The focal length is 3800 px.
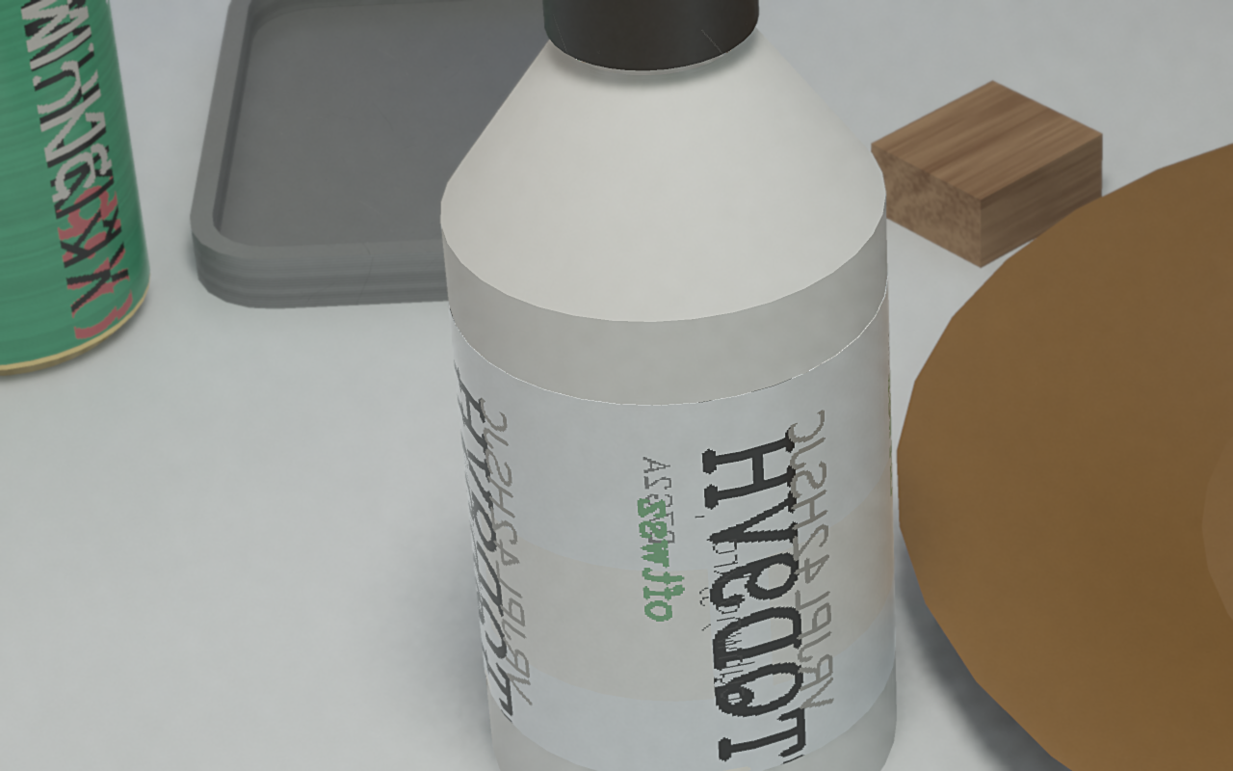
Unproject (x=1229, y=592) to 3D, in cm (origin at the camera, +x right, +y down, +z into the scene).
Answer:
(9.9, 3.3, 61.2)

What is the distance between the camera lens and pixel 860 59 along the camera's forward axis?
0.768 metres

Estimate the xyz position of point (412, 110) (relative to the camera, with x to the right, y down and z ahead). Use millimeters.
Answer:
(-41, -55, 756)

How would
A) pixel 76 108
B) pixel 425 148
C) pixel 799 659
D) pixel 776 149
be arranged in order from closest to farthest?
pixel 776 149
pixel 799 659
pixel 76 108
pixel 425 148

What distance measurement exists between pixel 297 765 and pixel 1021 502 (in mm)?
125

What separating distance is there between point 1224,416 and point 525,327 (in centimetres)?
17.0

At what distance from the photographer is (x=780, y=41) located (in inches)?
30.56

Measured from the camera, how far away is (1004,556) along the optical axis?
0.606 meters

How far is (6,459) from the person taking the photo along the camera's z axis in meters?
0.670

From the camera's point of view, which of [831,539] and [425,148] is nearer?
[831,539]

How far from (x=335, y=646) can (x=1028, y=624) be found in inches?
4.49

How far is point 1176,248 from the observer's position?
67.9 centimetres

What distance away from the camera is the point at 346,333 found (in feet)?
2.285

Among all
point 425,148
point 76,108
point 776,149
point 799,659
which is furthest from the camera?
point 425,148

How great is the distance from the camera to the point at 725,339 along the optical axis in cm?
52.1

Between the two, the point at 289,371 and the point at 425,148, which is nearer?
the point at 289,371

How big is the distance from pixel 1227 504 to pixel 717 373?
0.140 metres

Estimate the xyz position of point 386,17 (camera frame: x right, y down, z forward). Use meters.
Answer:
(-0.048, -0.076, 0.788)

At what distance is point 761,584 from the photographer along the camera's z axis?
0.547m

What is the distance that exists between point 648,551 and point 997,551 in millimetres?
87

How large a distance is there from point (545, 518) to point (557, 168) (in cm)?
5.4

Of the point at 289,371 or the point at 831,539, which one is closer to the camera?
the point at 831,539

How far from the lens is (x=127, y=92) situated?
2.542 ft
